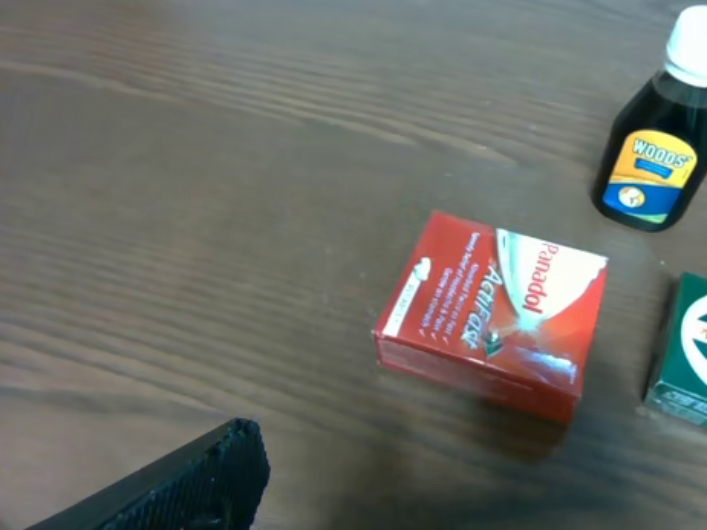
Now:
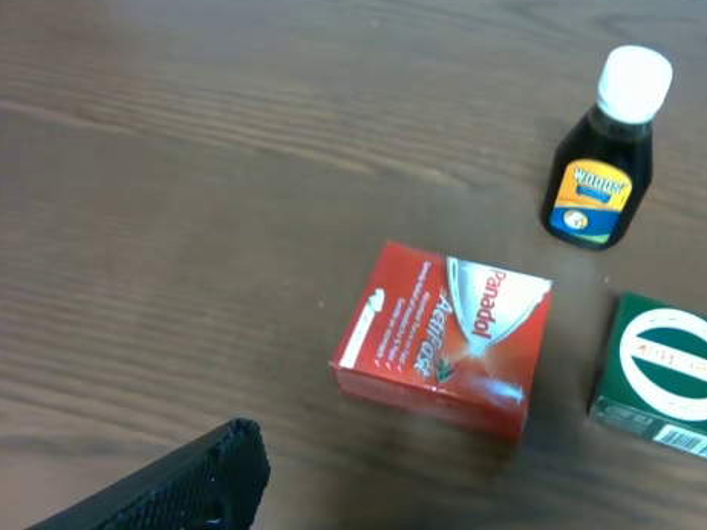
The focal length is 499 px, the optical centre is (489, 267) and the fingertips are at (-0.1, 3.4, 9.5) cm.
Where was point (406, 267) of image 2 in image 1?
[453, 237]
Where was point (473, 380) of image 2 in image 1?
[523, 356]
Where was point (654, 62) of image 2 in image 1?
out of view
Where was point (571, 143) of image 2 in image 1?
[632, 112]
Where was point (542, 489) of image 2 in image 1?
[593, 477]
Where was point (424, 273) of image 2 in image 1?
[473, 244]
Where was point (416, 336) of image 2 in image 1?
[463, 307]
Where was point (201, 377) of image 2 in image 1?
[239, 342]
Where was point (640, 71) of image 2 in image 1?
out of view
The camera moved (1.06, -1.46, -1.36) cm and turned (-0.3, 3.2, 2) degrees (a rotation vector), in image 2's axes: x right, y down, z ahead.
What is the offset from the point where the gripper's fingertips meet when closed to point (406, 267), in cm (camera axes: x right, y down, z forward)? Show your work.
Match in image 1: (453, 237)
Lens distortion: small
With the camera's turn undone = (453, 237) rotated by (0.3, -3.2, -2) degrees = (424, 236)
Parallax in y = 236 - 267 = -31 px
Pixels from centre = 236 - 267 = -31 px
Depth = (focal length · move down - pixels from centre · move ahead) / parallax = (499 · (-1.46) - (-31) · (-1.36)) / (-31) = (-728.54 - 42.16) / (-31) = -770.7 / (-31) = 24.9 cm
Right of the camera = (x - centre x) · depth / focal length = (406 - 489) · 24.9 / 499 = -4.1 cm
Down from the camera = (y - centre y) · depth / focal length = (267 - 267) · 24.9 / 499 = 0.0 cm
Offset = (right, down, depth) - fingertips = (-4.1, 0.0, 24.9) - (-0.1, 3.4, 9.5) = (-4.0, -3.4, 15.4) cm
Between the fingers? no
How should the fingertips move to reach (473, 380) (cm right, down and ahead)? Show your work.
Match in image 1: (523, 356)
Lens distortion: small
With the camera's turn undone = (523, 356) rotated by (0.3, -3.2, -2) degrees = (498, 352)
Parallax in y = 352 - 380 = -28 px
Pixels from centre = 352 - 267 = 85 px
Depth = (focal length · move down - pixels from centre · move ahead) / parallax = (499 · (-1.46) - 85 · (-1.36)) / (-28) = (-728.54 - (-115.6)) / (-28) = -612.94 / (-28) = 21.9 cm
Right of the camera = (x - centre x) · depth / focal length = (473 - 489) · 21.9 / 499 = -0.7 cm
Down from the camera = (y - centre y) · depth / focal length = (380 - 267) · 21.9 / 499 = 5.0 cm
Offset = (right, down, depth) - fingertips = (-0.7, 5.0, 21.9) - (-0.1, 3.4, 9.5) = (-0.6, 1.6, 12.4) cm
Between the fingers? no
